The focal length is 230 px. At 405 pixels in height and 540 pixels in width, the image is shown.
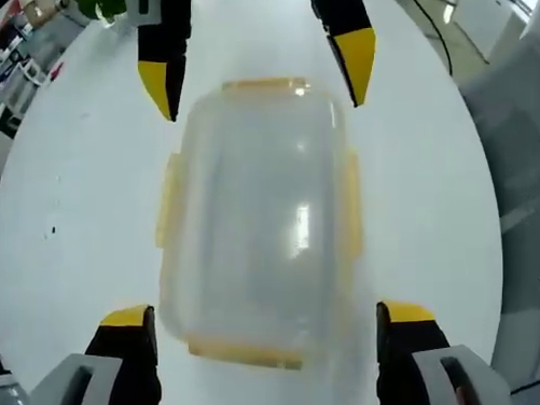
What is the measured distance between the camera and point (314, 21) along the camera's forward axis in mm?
275

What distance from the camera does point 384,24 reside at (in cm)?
26.2

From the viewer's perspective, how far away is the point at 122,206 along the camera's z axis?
222 millimetres

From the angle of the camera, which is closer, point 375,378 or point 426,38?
point 375,378

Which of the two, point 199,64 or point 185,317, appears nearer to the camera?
point 185,317

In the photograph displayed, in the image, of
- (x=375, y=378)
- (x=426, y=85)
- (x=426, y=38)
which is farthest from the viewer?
(x=426, y=38)

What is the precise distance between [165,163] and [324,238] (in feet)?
0.593

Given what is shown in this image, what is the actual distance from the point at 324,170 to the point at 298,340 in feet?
0.497

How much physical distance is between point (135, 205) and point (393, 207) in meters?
0.262

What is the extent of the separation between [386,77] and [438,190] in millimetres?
152

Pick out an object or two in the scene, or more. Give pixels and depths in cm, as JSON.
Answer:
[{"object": "white counter", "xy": [78, 211], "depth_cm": 23.3}]

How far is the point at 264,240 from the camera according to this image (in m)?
0.192

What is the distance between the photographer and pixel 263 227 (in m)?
0.196

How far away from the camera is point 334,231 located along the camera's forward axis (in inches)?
7.36

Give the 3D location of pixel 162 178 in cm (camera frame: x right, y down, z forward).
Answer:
(-11.5, -2.6, 22.4)

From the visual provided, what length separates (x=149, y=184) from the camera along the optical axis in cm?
22.4

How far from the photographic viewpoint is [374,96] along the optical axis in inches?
8.66

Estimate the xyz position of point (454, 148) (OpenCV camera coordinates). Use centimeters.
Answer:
(20.9, -6.1, 19.1)
